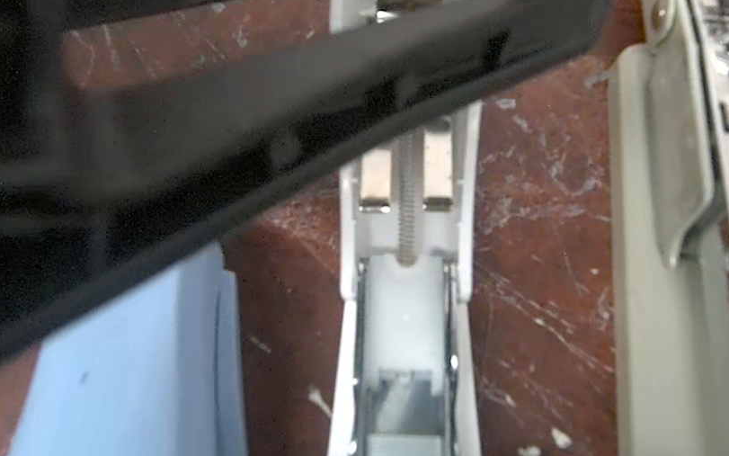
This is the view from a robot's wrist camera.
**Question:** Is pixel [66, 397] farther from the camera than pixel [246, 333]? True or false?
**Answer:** false

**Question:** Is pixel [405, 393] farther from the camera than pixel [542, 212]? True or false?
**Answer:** false

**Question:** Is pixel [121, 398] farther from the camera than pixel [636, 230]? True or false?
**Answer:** false

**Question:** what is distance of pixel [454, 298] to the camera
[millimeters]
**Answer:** 104 millimetres or so.

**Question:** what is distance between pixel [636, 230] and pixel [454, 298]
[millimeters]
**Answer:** Straight line: 40 millimetres.

